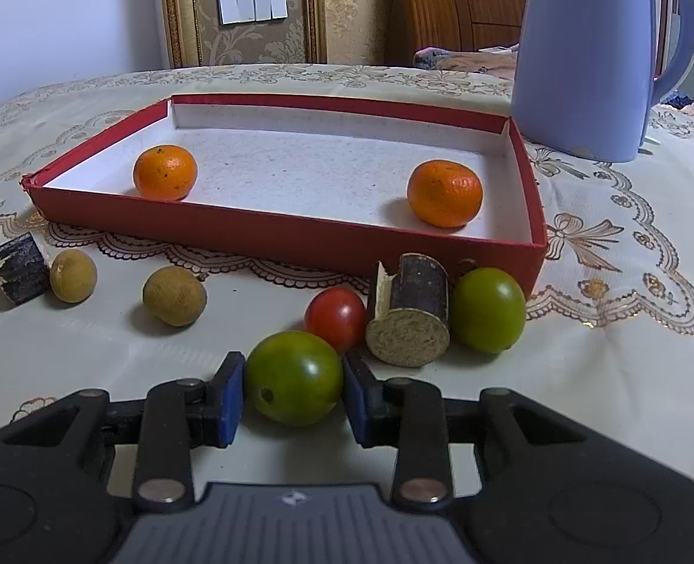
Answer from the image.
Need the closer of the spot at x=303, y=380 and the spot at x=282, y=306 to the camera. Answer: The spot at x=303, y=380
Need the closer of the spot at x=643, y=273 and the spot at x=312, y=83 to the camera. Answer: The spot at x=643, y=273
Need the closer of the spot at x=289, y=459 and the spot at x=176, y=363 to the camera. Answer: The spot at x=289, y=459
What distance separates the spot at x=616, y=235 from the camera? Answer in centimeters. Answer: ~25 centimeters
